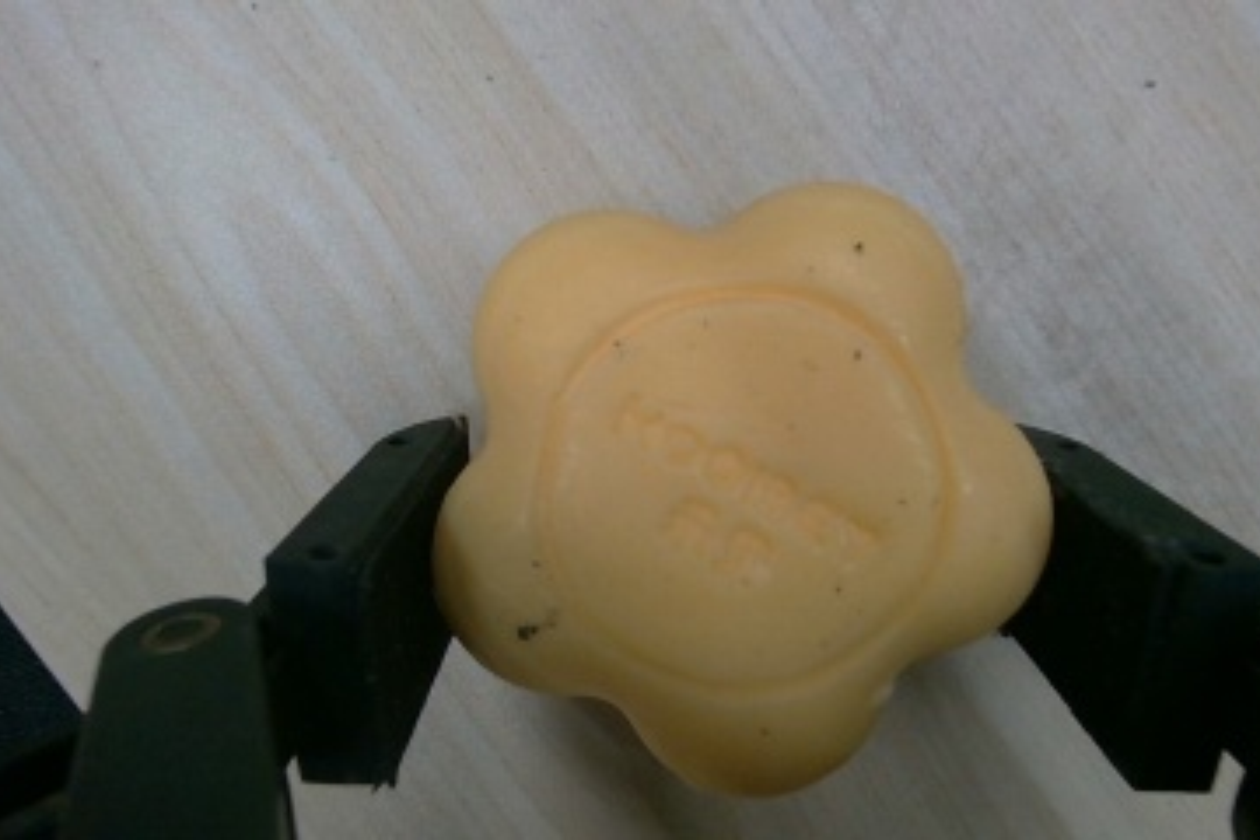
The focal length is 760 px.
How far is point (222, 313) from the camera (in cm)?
10.8
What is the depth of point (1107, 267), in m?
0.104
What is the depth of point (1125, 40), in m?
0.102
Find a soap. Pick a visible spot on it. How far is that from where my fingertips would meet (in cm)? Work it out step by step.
Where the fingertips would meet: pixel (713, 463), depth ≈ 11.2 cm
Soap: pixel (743, 519), depth ≈ 6.3 cm
Ahead = object depth − fingertip depth = 6.3 − 11.2 = -4.9 cm
Right of the fingertips ≈ -0.1 cm
Down from the fingertips ≈ 0.2 cm
Total distance = √(ahead² + right² + down²) = √((-4.9)² + (-0.1)² + 0.2²) = 4.9 cm
